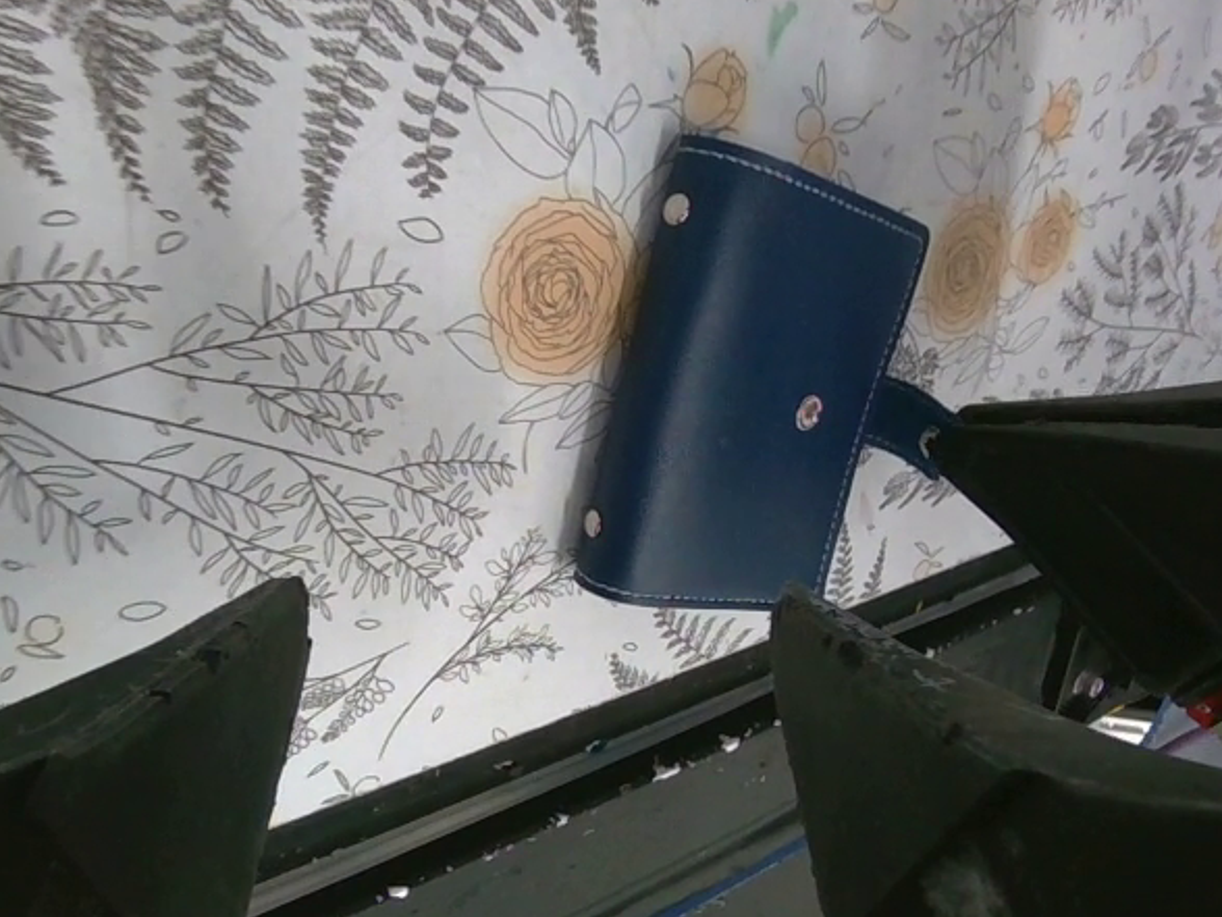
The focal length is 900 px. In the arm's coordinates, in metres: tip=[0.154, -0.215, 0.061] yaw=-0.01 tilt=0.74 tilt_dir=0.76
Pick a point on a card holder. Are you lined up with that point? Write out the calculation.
Card holder: at (757, 394)
Going straight down, the gripper lands at: (399, 498)
Gap right in the image ≈ 0.081 m
Gap up in the image ≈ 0.015 m
Image right, in the arm's axes = (cos(yaw), sin(yaw)) = (cos(-0.01), sin(-0.01)) = (1.000, -0.010)
Image up, in the arm's axes = (-sin(yaw), cos(yaw)) = (0.010, 1.000)
Move = gap right × image right + gap up × image up = 0.081 × (1.000, -0.010) + 0.015 × (0.010, 1.000) = (0.081, 0.014) m
Target = tip + move = (0.154, -0.215) + (0.081, 0.014) = (0.235, -0.201) m
Distance to move = √(0.081² + 0.014²) = 0.082 m
Lined up (within 0.02 m)? 0.082 ≥ 0.02, so no
